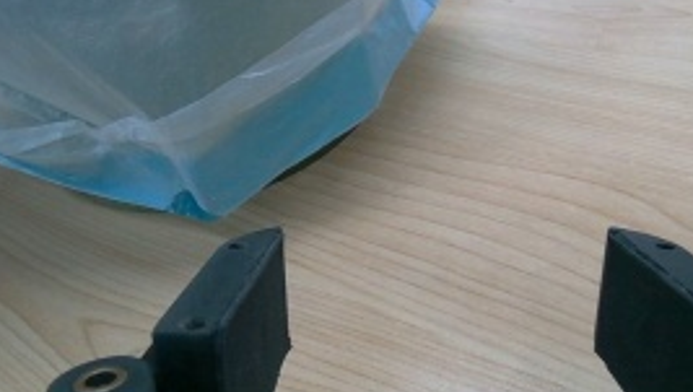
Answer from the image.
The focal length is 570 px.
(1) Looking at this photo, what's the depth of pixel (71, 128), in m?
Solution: Roughly 0.20 m from the viewpoint.
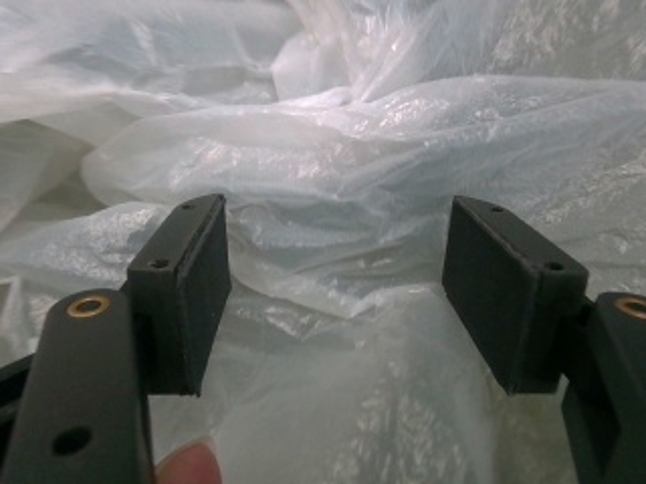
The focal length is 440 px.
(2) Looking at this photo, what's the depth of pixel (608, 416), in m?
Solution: Roughly 0.07 m from the viewpoint.
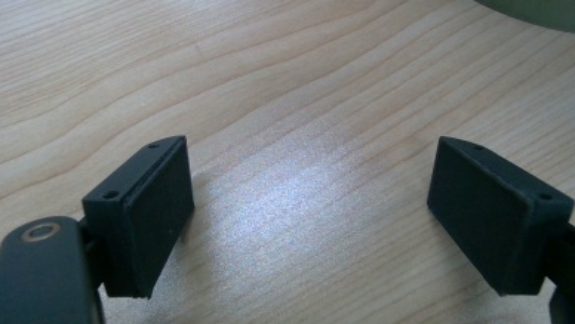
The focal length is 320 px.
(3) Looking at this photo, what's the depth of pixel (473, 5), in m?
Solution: Roughly 0.14 m from the viewpoint.
